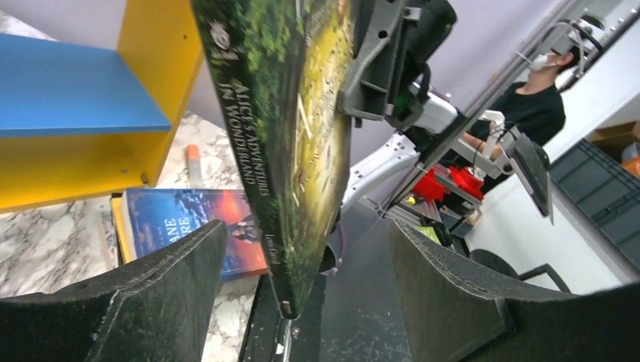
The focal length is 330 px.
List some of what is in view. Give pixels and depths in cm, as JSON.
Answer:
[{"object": "orange-tipped pen", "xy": [194, 161], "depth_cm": 66.7}]

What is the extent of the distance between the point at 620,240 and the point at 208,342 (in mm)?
2514

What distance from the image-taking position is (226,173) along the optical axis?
2.332ft

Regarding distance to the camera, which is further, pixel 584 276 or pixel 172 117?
pixel 584 276

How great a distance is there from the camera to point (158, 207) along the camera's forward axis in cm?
44.9

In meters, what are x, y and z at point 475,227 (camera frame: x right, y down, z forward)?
(1.381, 0.386, 2.952)

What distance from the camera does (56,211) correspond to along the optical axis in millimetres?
458

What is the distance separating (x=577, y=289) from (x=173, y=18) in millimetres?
2642

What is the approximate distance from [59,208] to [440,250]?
0.550 meters

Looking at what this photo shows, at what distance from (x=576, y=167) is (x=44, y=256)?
295.5 centimetres

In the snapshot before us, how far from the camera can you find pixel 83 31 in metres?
0.727

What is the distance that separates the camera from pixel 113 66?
522 millimetres

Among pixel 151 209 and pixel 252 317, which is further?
pixel 252 317

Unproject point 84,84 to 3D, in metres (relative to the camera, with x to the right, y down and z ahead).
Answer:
(-0.339, -0.144, 0.459)

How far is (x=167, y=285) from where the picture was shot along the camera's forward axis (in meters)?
0.090

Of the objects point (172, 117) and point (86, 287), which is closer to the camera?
point (86, 287)

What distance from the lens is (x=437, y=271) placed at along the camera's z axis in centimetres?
8.9

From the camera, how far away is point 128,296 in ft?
0.236
